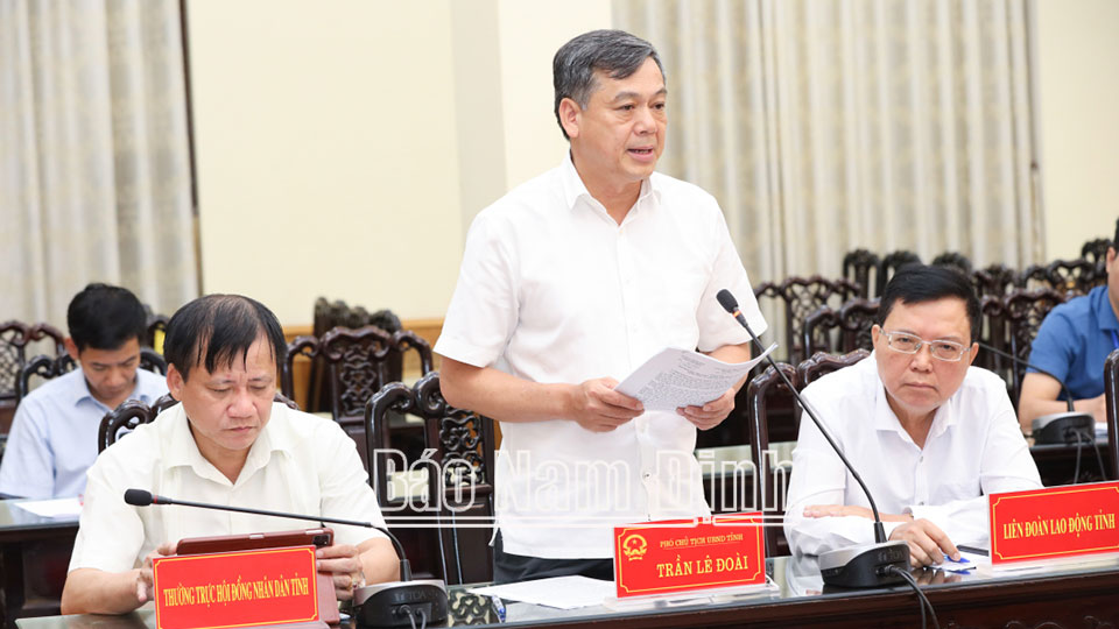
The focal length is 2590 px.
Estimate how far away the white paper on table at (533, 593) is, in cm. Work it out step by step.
Edge pixels: (474, 594), (614, 582)
Real size across the line of sight ≈ 19.3 cm
Size in the image = √((614 − 474)² + (594 − 582)²) = 141 px
Distance = focal length × real size ÷ size in the image = 2590 × 19.3 ÷ 141 = 354.5 cm
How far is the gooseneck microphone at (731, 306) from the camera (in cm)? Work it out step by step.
Edge pixels: (728, 290), (843, 588)
Real size across the line of sight ≈ 42.8 cm
Size in the image = √((843 − 728)² + (588 − 290)²) = 319 px
Distance = focal length × real size ÷ size in the image = 2590 × 42.8 ÷ 319 = 347.5 cm
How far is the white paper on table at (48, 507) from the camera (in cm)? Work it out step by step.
Edge pixels: (16, 506), (81, 502)
Real size across the line of sight ≈ 13.7 cm
Size in the image = √((81 − 16)² + (506 − 502)²) = 65 px
Distance = focal length × real size ÷ size in the image = 2590 × 13.7 ÷ 65 = 545.9 cm
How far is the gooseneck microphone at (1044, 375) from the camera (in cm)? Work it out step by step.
Edge pixels: (978, 345), (1104, 367)
Real size across the line of sight ≈ 28.2 cm
Size in the image = √((1104 − 978)² + (367 − 345)²) = 128 px
Distance = focal length × real size ÷ size in the image = 2590 × 28.2 ÷ 128 = 570.6 cm
